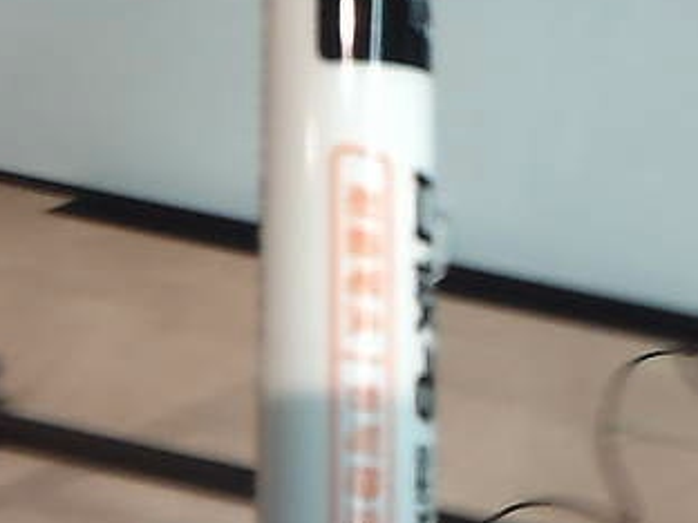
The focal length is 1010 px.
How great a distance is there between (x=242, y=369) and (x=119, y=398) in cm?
18.8

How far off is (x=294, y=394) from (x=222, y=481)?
1.07 meters

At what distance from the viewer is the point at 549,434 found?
1549mm

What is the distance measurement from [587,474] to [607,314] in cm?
76.4

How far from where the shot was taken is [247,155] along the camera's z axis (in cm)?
81.9

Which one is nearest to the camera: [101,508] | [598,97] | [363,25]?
[363,25]

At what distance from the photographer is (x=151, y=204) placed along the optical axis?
883 millimetres

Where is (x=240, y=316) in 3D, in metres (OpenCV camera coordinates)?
(-0.182, 0.092, 1.772)

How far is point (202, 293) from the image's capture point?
1.82 metres

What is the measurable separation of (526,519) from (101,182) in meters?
0.83

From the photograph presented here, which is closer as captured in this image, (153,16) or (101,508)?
(153,16)

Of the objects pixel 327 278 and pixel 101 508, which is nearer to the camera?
pixel 327 278

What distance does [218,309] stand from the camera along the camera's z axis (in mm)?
1788

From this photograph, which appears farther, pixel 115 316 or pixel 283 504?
pixel 115 316

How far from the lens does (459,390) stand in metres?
1.62

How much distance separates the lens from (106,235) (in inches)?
76.53

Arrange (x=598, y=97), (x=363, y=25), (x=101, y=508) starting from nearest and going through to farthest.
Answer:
(x=363, y=25), (x=598, y=97), (x=101, y=508)

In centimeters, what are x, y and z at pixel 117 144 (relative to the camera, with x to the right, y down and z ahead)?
(-18.9, -9.8, 86.0)

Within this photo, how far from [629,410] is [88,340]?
0.88 m

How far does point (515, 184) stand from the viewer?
749 millimetres

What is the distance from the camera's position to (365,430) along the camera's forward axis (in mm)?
79

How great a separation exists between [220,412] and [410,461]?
61.41 inches

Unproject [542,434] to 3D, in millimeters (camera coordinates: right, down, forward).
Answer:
(294, 263, 1550)
